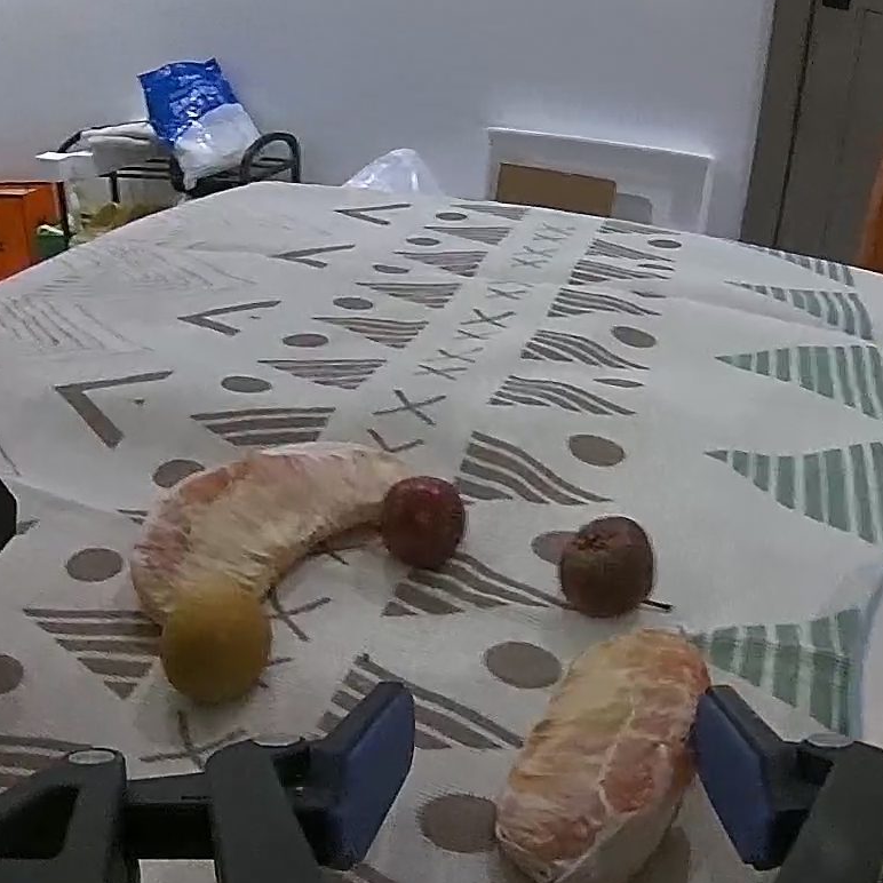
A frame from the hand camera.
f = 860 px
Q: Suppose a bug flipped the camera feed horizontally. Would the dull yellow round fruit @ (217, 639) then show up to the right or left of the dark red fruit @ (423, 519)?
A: right
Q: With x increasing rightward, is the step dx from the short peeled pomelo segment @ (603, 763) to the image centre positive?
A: no
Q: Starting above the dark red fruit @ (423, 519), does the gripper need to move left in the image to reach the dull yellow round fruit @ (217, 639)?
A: yes
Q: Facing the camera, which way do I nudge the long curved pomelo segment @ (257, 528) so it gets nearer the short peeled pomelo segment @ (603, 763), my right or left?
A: left
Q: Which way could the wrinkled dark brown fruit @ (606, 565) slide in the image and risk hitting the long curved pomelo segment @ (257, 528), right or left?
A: left
